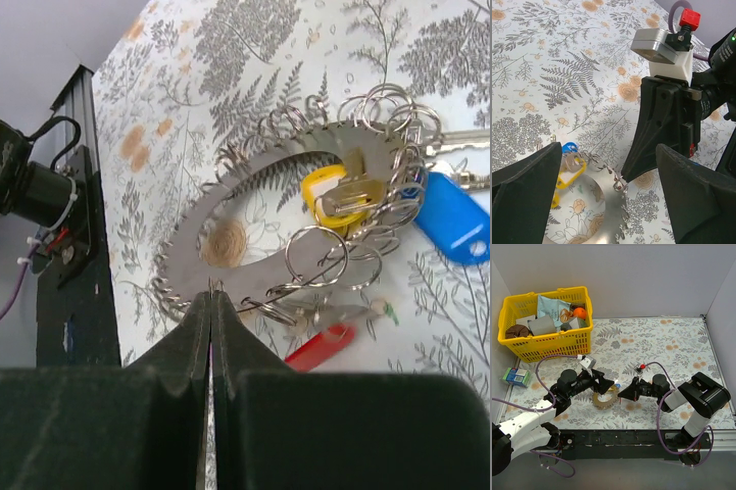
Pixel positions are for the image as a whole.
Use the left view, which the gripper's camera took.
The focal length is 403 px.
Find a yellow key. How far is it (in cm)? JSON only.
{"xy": [329, 194], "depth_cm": 16.0}
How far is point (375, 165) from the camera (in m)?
0.168
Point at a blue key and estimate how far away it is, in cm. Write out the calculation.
Location: (456, 219)
Endpoints: (433, 244), (474, 201)
Size in pixels = sqrt((474 - 433)^2 + (244 - 201)^2) = 59 px
Real size: about 2.2 cm
Depth = focal length * real size / size in pixels = 403 * 2.2 / 59 = 15.0 cm
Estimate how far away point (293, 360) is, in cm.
17.3
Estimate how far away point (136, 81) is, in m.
0.474
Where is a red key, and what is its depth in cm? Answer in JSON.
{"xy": [317, 346], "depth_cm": 16.6}
